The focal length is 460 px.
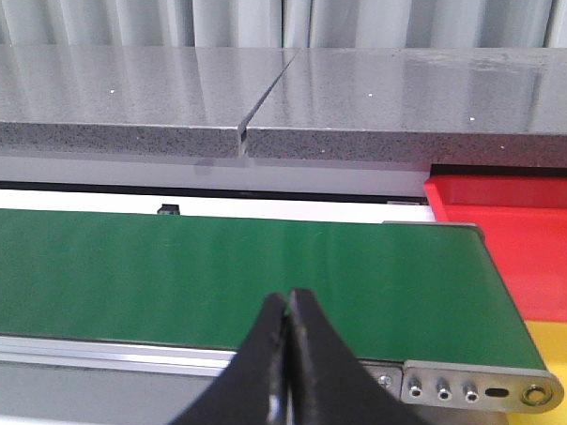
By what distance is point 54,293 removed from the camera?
30.7 cm

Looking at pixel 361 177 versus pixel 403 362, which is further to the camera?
pixel 361 177

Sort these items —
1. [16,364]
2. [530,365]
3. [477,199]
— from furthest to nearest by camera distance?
1. [477,199]
2. [16,364]
3. [530,365]

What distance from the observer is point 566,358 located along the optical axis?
1.094 ft

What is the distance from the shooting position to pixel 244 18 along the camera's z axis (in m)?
1.113

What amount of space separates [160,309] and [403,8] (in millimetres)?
1027

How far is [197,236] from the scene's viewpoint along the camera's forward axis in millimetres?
366

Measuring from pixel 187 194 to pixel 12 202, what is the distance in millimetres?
218

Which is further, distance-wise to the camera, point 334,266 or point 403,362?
point 334,266

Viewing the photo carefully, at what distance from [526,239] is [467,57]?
21.93 inches

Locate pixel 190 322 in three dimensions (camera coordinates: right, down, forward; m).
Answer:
(-0.056, 0.066, 0.280)

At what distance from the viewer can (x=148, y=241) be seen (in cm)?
36.1

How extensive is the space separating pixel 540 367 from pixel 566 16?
1034 millimetres

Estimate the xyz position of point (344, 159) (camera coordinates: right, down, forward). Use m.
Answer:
(0.071, -0.061, 0.532)

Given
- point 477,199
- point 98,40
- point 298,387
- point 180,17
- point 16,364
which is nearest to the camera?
point 298,387

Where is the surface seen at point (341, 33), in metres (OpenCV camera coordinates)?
(0.143, -0.445, 1.142)

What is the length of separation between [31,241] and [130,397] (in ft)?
0.514

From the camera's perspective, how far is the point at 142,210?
56.3 centimetres

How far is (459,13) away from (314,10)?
34.8cm

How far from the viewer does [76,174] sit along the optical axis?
1.972 ft

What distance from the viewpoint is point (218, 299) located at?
0.298 m

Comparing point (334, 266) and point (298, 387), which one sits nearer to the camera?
point (298, 387)

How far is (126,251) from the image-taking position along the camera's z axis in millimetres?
348
